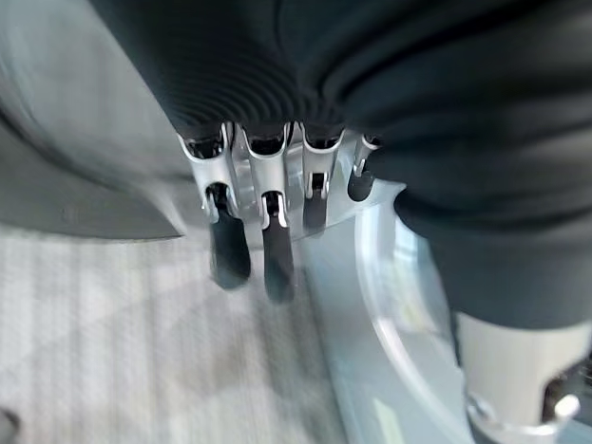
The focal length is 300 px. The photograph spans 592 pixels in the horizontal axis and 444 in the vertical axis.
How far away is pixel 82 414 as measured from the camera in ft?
1.258

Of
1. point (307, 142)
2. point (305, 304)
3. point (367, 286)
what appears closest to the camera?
point (307, 142)

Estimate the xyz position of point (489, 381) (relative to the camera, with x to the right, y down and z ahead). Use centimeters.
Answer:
(5.1, 4.2, 7.5)

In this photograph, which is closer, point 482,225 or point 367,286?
point 482,225

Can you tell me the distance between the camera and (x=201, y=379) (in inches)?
17.50

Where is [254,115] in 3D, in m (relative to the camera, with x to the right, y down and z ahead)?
(-0.011, -0.029, 0.082)

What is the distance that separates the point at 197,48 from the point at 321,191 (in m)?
0.094

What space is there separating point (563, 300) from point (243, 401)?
0.490 metres

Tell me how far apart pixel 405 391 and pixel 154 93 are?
381 mm

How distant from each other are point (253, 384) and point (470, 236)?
49.1cm

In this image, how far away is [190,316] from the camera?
0.479 meters

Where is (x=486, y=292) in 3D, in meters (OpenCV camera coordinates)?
(0.043, 0.016, 0.065)

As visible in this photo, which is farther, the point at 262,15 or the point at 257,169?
the point at 257,169

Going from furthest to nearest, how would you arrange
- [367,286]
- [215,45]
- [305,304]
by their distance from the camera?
[305,304], [367,286], [215,45]

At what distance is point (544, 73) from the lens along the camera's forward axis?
0.043 metres

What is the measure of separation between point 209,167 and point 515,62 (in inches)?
3.83

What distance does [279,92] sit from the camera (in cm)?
7.3

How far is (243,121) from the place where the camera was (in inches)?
3.38

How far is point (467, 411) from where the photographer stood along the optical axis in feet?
0.291

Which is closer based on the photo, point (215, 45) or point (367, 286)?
point (215, 45)

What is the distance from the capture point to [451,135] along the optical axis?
0.053m

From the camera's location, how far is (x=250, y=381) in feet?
1.522

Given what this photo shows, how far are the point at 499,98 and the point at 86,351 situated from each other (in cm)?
53.7
